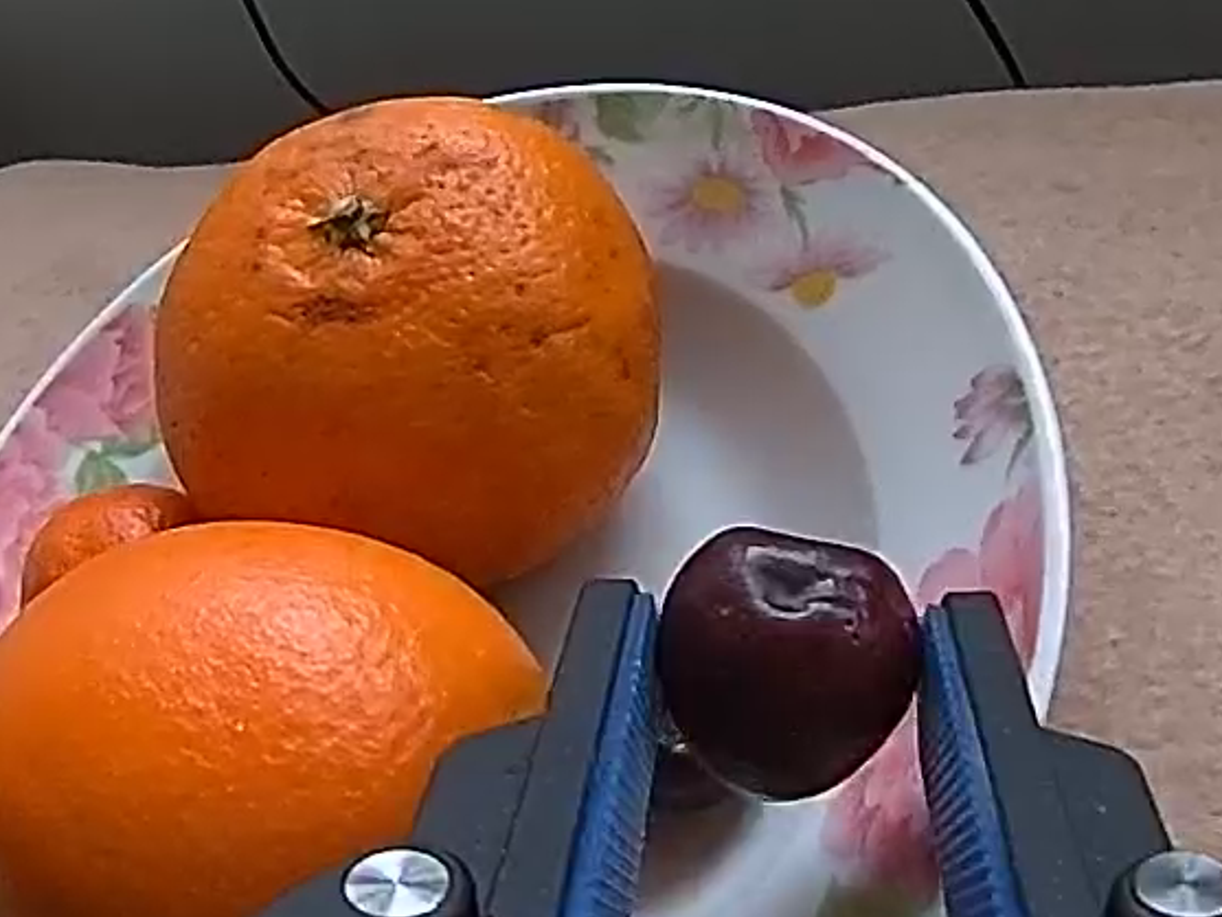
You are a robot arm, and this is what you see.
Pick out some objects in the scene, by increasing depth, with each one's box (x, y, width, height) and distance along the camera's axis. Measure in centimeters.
- orange fruit: [156, 99, 504, 485], 15.7 cm
- orange fruit: [20, 483, 173, 120], 17.1 cm

